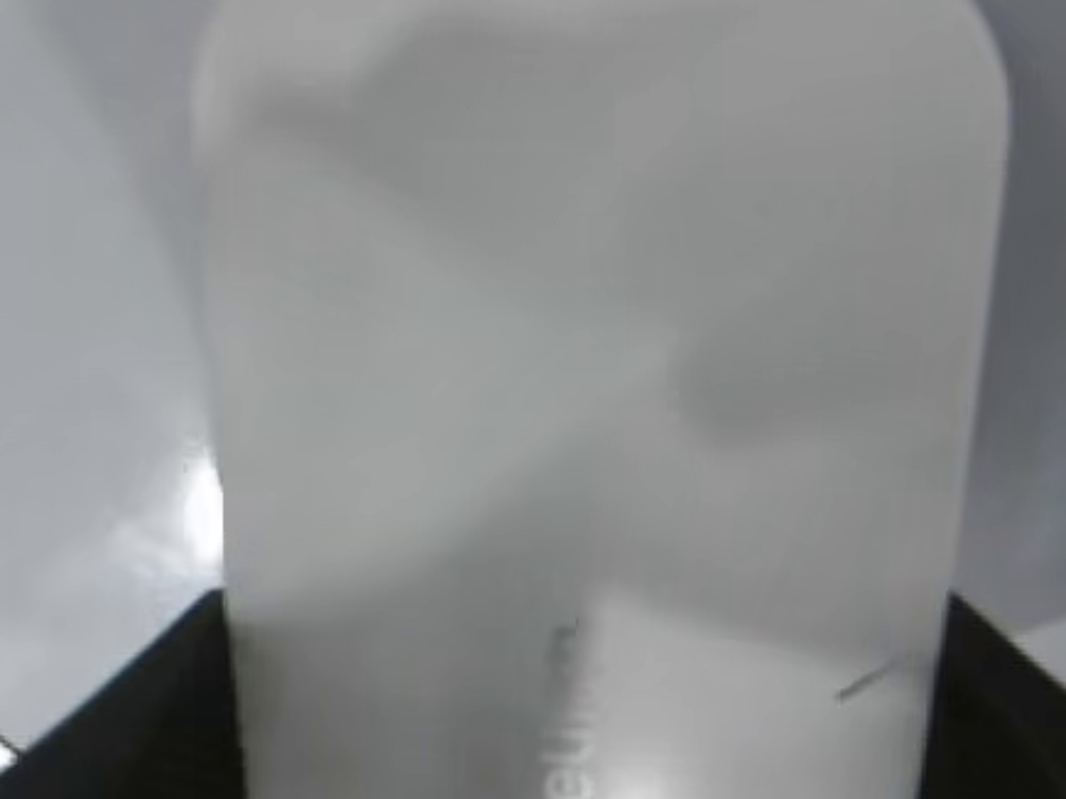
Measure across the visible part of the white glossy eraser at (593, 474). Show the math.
True size: about 6.0 cm
Endpoints: (221, 474), (964, 474)
Apparent size = 964 - 221 = 743 px
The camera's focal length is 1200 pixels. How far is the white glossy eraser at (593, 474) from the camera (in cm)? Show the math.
Depth = focal length * true size / apparent size = 1200 * 6.0 / 743 = 9.7 cm
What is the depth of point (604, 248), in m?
0.091
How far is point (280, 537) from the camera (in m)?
0.100
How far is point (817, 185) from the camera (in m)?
0.089
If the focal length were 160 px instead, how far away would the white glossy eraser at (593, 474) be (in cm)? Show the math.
Depth = focal length * true size / apparent size = 160 * 6.0 / 743 = 1.3 cm
